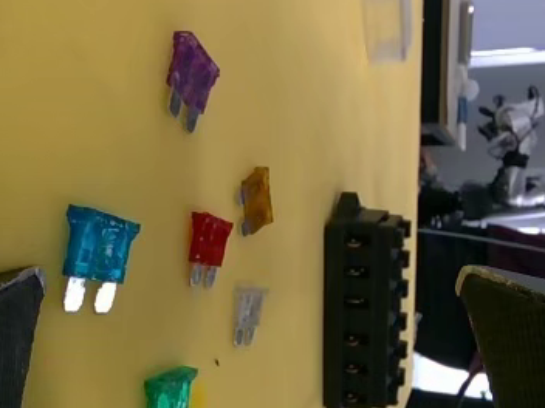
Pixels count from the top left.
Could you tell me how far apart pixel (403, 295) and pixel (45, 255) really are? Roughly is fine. 0.24 m
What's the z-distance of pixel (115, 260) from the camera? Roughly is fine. 0.12 m
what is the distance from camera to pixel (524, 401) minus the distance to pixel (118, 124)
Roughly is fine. -0.04 m
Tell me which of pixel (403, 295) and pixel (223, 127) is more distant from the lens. pixel (403, 295)
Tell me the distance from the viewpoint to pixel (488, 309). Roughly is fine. 0.10 m
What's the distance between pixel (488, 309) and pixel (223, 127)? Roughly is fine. 0.11 m
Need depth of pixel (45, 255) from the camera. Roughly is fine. 0.10 m
